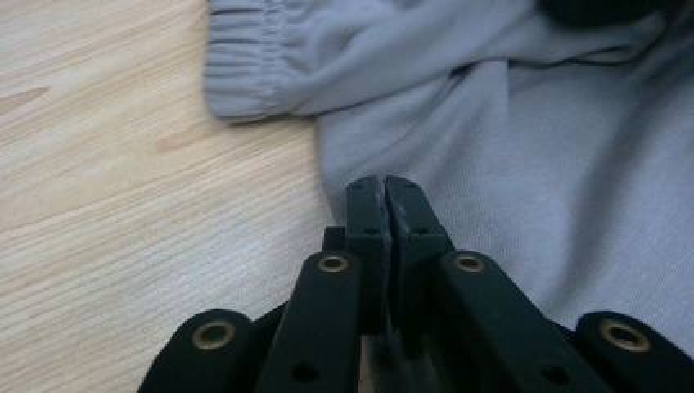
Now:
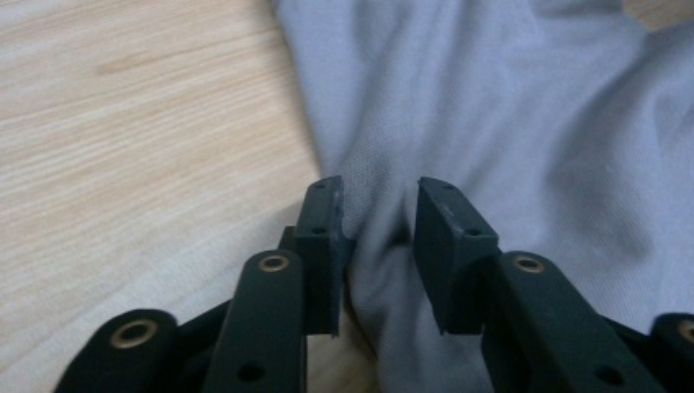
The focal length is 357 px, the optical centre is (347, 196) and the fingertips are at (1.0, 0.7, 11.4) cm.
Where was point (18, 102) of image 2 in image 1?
[83, 188]
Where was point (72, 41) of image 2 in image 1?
[133, 109]
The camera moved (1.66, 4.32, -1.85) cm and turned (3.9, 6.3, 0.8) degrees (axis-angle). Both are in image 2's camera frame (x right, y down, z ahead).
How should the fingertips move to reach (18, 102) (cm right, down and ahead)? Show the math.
Match in image 1: (83, 188)
Lens distortion: small
With the camera's turn undone = (83, 188) rotated by (-3.9, -6.3, -0.8) degrees = (16, 217)
Parallax in y = 217 - 102 = 115 px
Pixels from centre = 217 - 196 = 21 px
Depth = (focal length × move down - pixels from centre × move ahead) / parallax = (357 × 4.32 - 21 × (-1.85)) / 115 = (1542.24 - (-38.85)) / 115 = 1581.09 / 115 = 13.7 cm
Right of the camera = (x - centre x) × depth / focal length = (18 - 347) × 13.7 / 357 = -12.6 cm
Down from the camera = (y - centre y) × depth / focal length = (102 - 196) × 13.7 / 357 = -3.6 cm
From the fingertips = (right, down, depth) - fingertips = (-12.6, -3.6, 13.7) - (1.0, 0.7, 11.4) = (-13.6, -4.3, 2.3) cm
Between the fingers? no
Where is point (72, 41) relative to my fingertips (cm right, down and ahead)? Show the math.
Match in image 1: (133, 109)
Lens distortion: small
With the camera's turn undone = (133, 109) rotated by (-3.9, -6.3, -0.8) degrees = (78, 132)
Parallax in y = 132 - 41 = 91 px
Pixels from centre = 132 - 196 = -64 px
Depth = (focal length × move down - pixels from centre × move ahead) / parallax = (357 × 4.32 - (-64) × (-1.85)) / 91 = (1542.24 - 118.4) / 91 = 1423.84 / 91 = 15.6 cm
Right of the camera ≈ -12.1 cm
Down from the camera ≈ -6.9 cm
From the fingertips = (right, down, depth) - fingertips = (-12.1, -6.9, 15.6) - (1.0, 0.7, 11.4) = (-13.1, -7.6, 4.2) cm
Between the fingers? no
